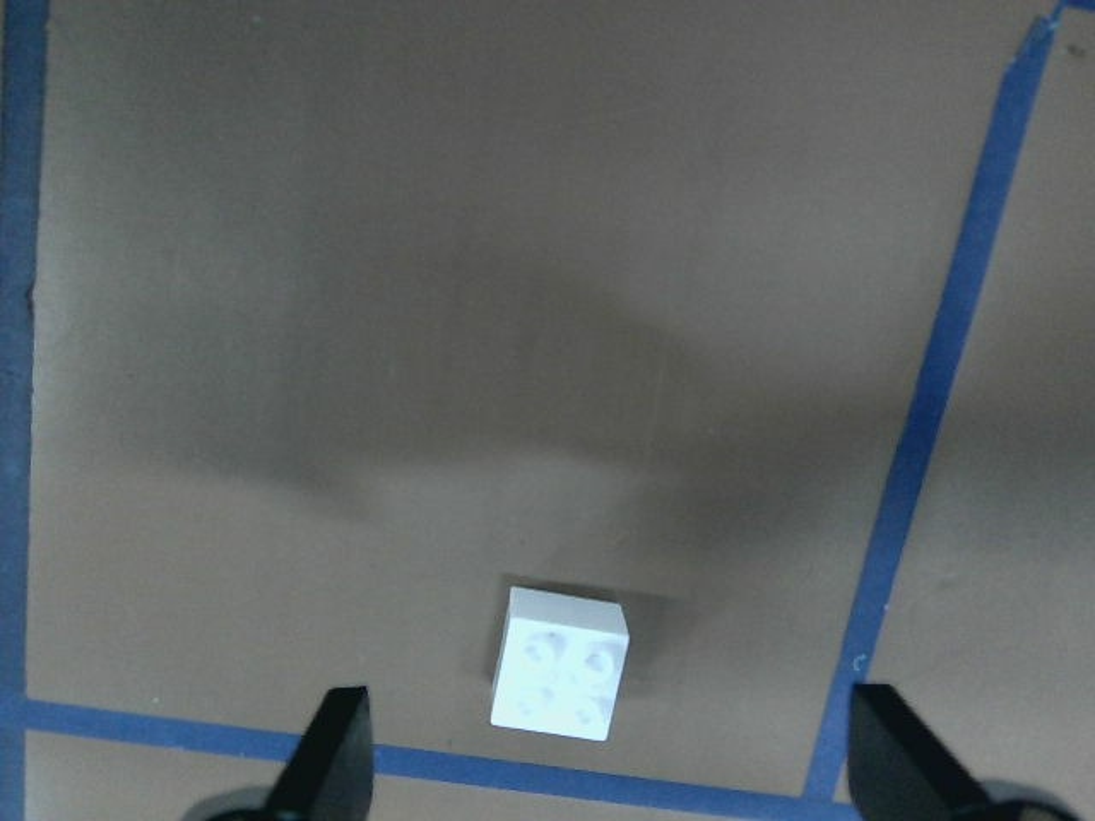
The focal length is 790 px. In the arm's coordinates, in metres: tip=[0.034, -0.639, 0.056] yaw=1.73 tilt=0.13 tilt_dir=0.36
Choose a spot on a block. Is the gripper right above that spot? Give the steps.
Block: pixel (565, 642)
Where the gripper would land: (590, 566)
Error right in the picture ≈ -0.007 m
Error up in the picture ≈ -0.013 m
Picture right, in the arm's axes = (cos(yaw), sin(yaw)) = (cos(1.73), sin(1.73)) = (-0.159, 0.987)
Picture up, in the arm's axes = (-sin(yaw), cos(yaw)) = (-0.987, -0.159)
Move = error right × picture right + error up × picture up = -0.007 × (-0.159, 0.987) + (-0.013) × (-0.987, -0.159) = (0.014, -0.005) m
New position = tip + move = (0.034, -0.639) + (0.014, -0.005) = (0.048, -0.644) m
Distance to move = √(0.014² + (-0.005)²) = 0.015 m
Lined up (within 0.02 m)? 0.015 < 0.02, so yes
